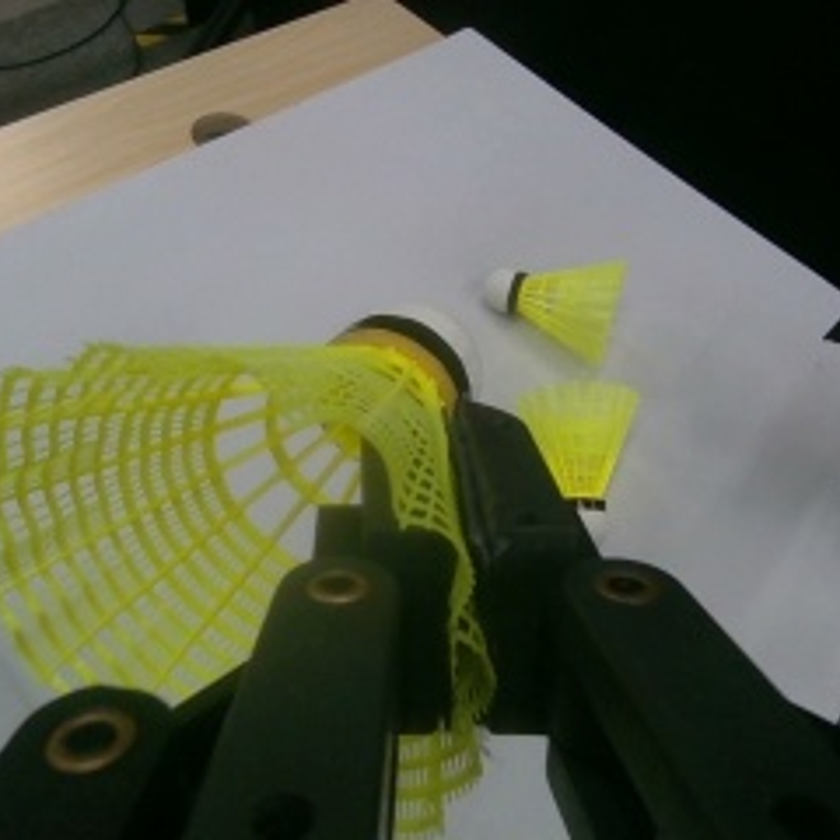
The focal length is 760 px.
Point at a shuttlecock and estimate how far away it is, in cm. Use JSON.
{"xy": [561, 299], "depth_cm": 44.1}
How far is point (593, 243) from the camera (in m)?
0.527
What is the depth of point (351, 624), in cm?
6.8
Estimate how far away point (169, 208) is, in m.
0.465
